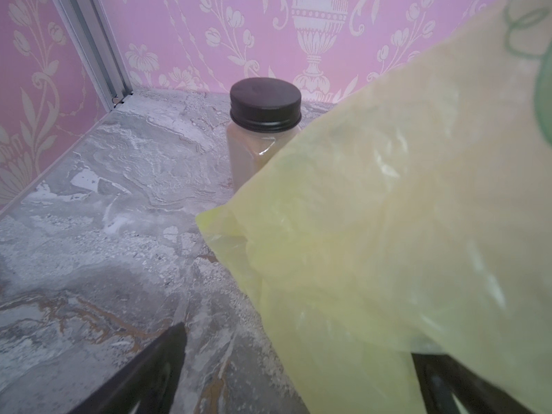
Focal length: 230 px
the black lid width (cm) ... 4.0
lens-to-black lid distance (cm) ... 13.3
